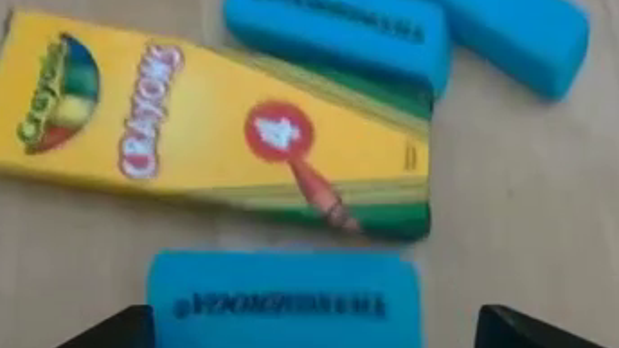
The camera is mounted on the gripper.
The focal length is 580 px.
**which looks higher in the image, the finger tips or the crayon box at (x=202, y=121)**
the crayon box at (x=202, y=121)

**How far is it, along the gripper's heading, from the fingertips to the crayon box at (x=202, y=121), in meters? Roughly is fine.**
0.03 meters

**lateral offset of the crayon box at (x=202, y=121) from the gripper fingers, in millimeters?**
23 millimeters to the left

